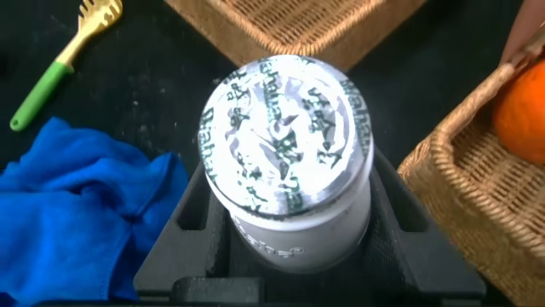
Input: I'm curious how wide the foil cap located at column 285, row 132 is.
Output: Somewhere near 0.041 meters.
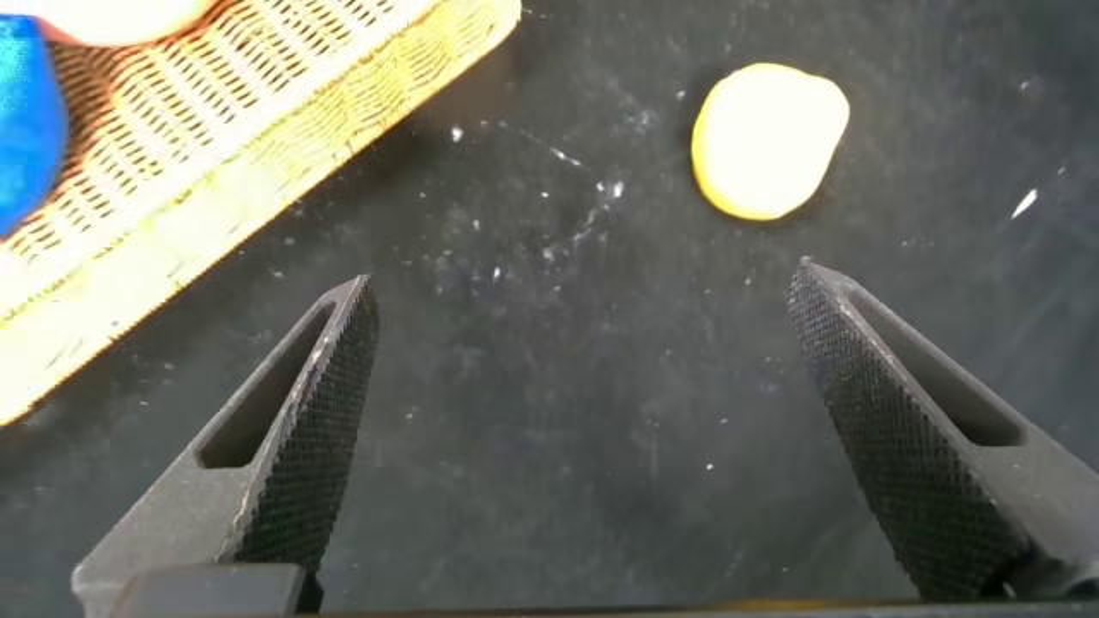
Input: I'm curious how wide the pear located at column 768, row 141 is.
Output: Somewhere near 0.066 meters.
